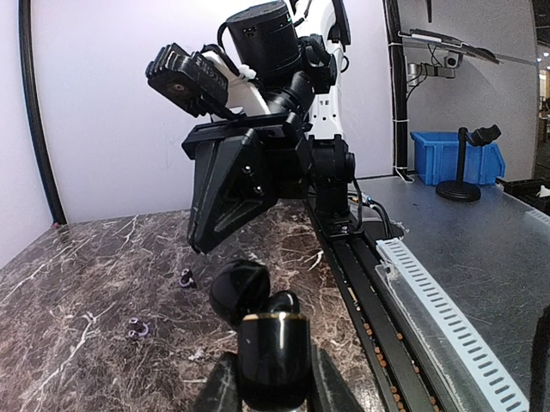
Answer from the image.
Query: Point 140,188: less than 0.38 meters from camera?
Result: No
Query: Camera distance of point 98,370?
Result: I'd say 0.251 meters.
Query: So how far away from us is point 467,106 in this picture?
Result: Looks like 0.861 meters.
